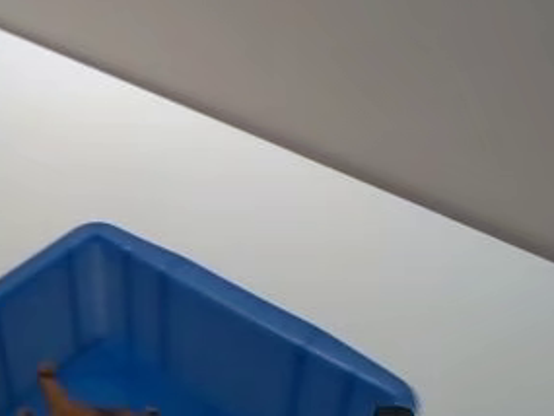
Query: What's the depth to the spot at pixel (x=92, y=251)? Measure in cm. Answer in JSON.
Result: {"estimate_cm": 36.2}
Query: What distance is there between the spot at pixel (x=92, y=251) and the spot at pixel (x=12, y=138)? Measure in cm. Answer in JSON.
Result: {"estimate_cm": 23.6}
Query: Quick one: the spot at pixel (x=218, y=364) nearer the lens than the spot at pixel (x=551, y=47)? Answer in JSON.
Result: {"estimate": true}
Query: What's the z-distance of the spot at pixel (x=230, y=360) from the camera? Measure in cm. Answer in JSON.
Result: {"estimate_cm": 34.8}
Query: How far does the camera sit from the spot at pixel (x=109, y=37)? Measure in cm. Answer in JSON.
Result: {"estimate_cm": 64.0}
Query: Give the depth of the spot at pixel (x=12, y=138) relative to the camera. Measure in cm. Answer in JSON.
Result: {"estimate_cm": 55.8}
Query: Need depth of the spot at pixel (x=302, y=123) from the camera. Measure in cm. Answer in JSON.
Result: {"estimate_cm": 57.2}
